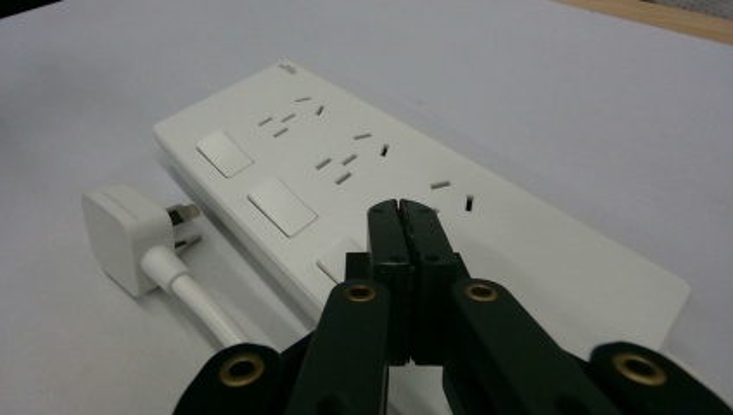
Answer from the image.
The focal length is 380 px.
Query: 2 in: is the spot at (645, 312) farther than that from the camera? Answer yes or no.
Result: yes
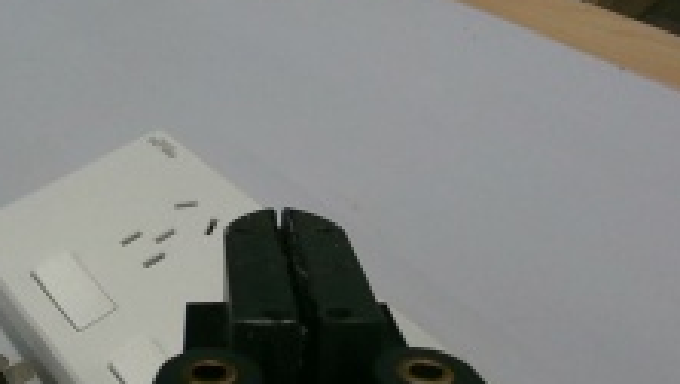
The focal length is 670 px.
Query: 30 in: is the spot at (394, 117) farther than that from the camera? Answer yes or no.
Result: no
